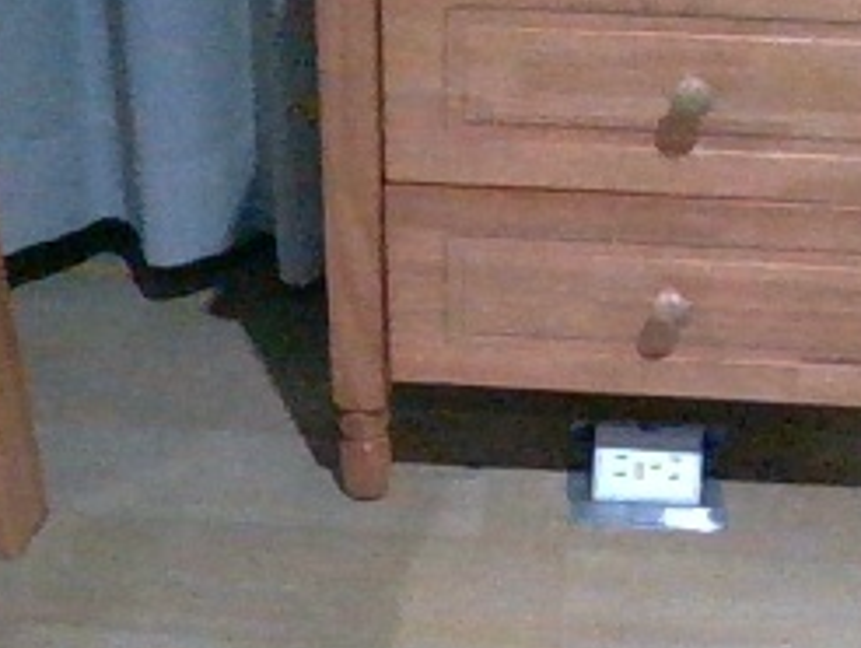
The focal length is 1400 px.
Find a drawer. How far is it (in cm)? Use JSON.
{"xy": [642, 75], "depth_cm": 84.9}
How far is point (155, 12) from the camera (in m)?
1.119
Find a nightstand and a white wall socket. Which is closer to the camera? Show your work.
Nightstand: pixel (705, 29), depth ≈ 83.3 cm
White wall socket: pixel (642, 460), depth ≈ 102.4 cm
Compare the depths: 83.3 < 102.4
Closer to the camera: nightstand
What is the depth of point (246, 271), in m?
1.349
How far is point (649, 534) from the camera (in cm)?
99.3
